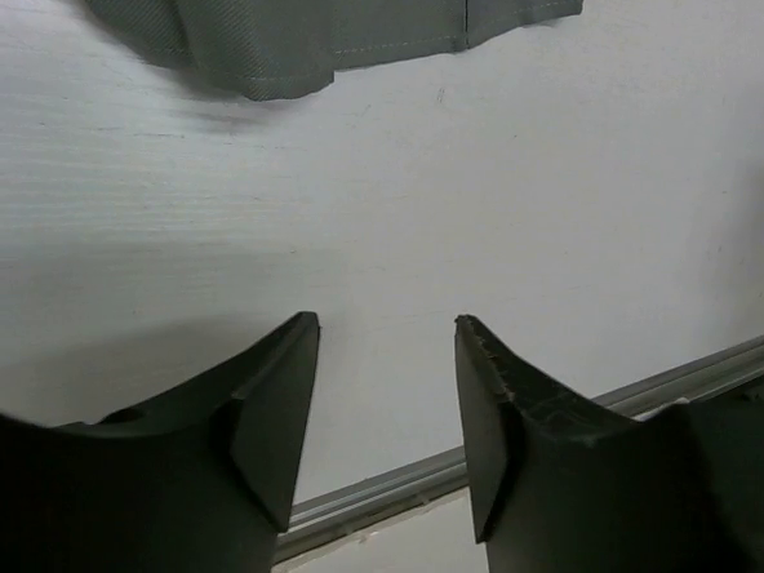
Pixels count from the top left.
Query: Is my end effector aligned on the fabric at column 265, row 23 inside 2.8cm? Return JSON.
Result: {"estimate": false}
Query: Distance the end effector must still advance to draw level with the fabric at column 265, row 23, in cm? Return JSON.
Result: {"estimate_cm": 7.4}
